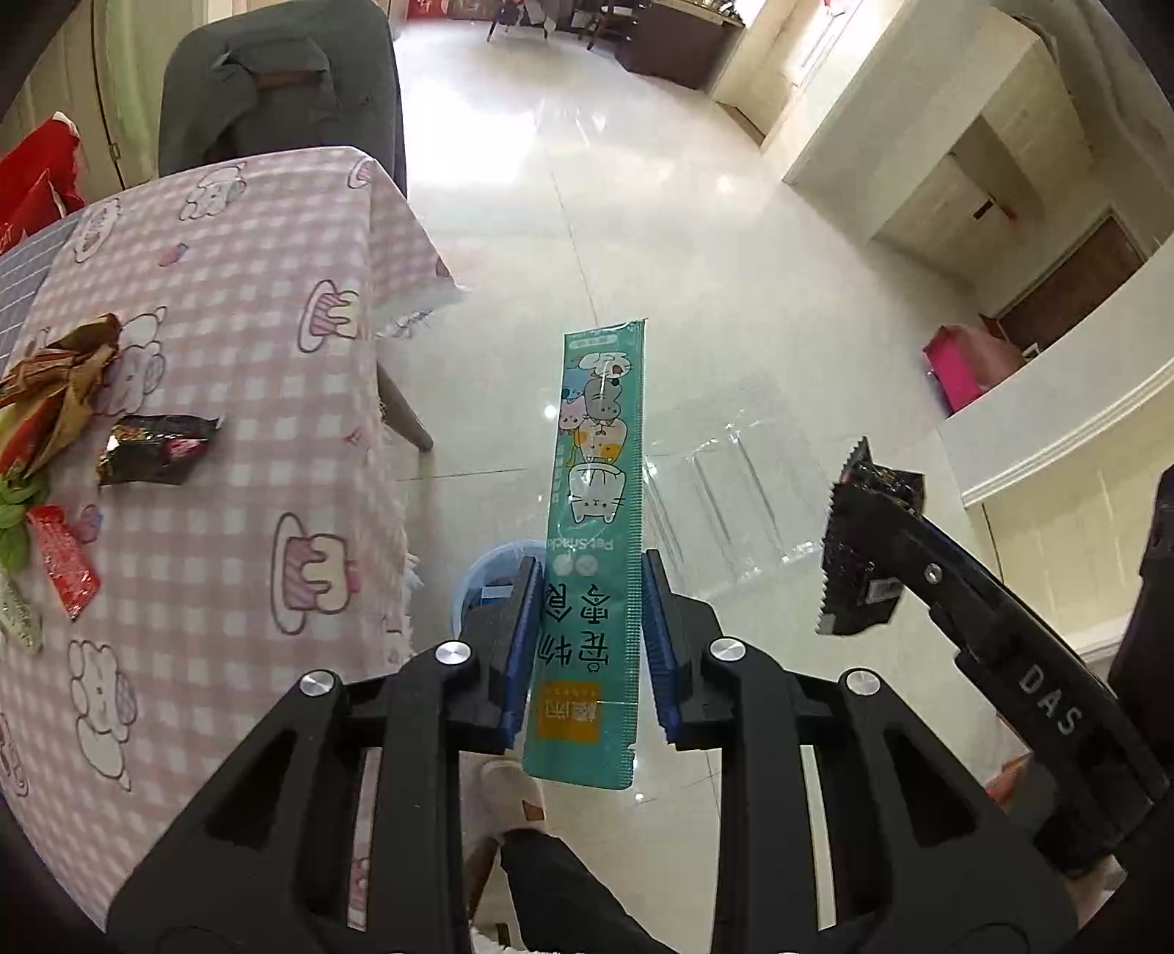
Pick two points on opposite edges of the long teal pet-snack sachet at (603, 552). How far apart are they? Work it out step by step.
True span ≈ 2.6 cm
Edges: (547, 547), (639, 556)
Span in the image = √((639 − 547)² + (556 − 547)²) = 92 px
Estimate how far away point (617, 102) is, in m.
2.060
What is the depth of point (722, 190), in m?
1.840
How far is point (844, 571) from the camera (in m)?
0.128
